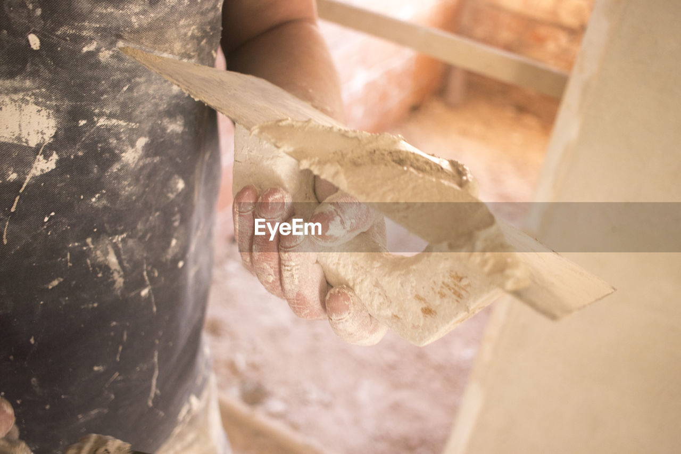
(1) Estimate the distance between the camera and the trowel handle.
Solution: It's roughly 35.5 centimetres from the lens.
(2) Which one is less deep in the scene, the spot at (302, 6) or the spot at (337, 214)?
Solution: That's the spot at (337, 214).
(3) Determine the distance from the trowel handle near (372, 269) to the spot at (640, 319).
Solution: They're about 21.5 centimetres apart.
